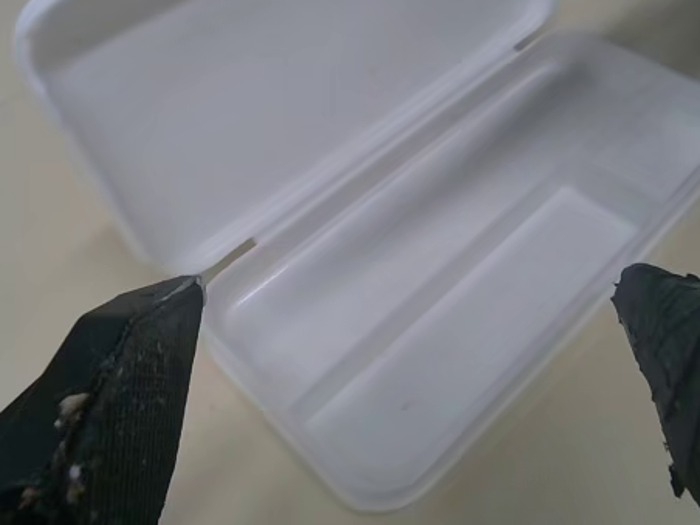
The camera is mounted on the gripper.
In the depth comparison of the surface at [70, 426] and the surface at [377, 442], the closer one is the surface at [70, 426].
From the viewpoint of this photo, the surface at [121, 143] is 6 in away.
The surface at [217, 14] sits 6 in from the camera.
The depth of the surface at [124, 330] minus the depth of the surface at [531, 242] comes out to -5 in.
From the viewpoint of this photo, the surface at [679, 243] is 8 in away.
